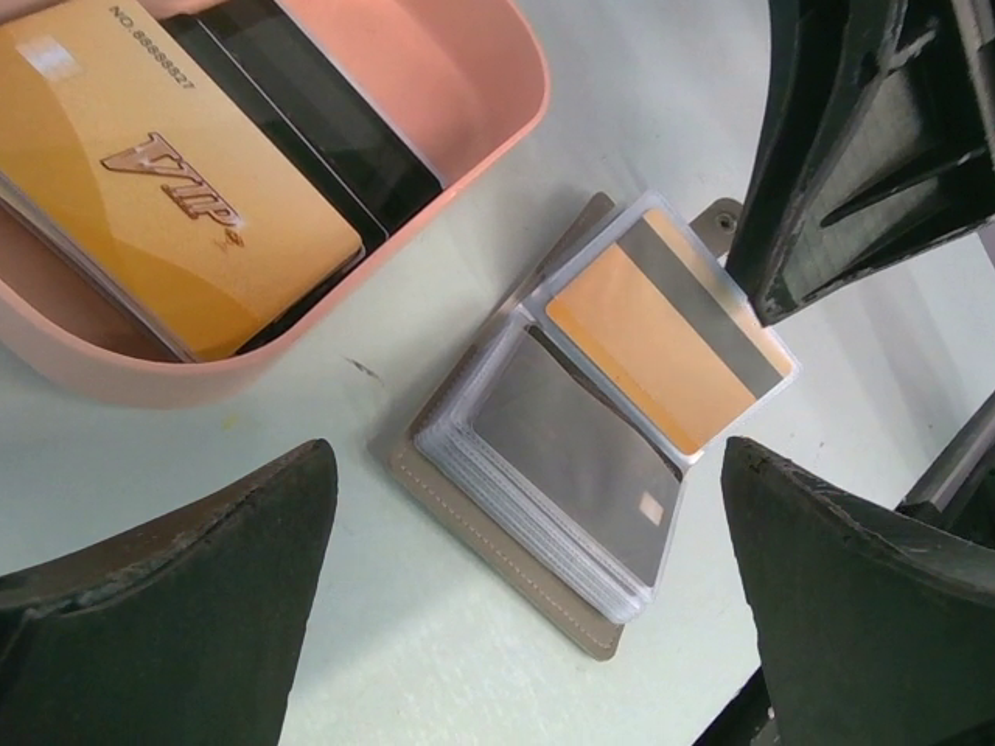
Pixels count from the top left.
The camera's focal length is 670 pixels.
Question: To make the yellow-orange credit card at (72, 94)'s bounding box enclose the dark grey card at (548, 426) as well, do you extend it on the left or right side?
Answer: right

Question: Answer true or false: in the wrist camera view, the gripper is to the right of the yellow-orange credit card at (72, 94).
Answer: true

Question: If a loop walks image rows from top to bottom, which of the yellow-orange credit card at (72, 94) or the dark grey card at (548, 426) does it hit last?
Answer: the dark grey card

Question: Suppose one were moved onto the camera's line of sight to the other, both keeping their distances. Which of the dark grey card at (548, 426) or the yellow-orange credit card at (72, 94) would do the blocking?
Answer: the yellow-orange credit card

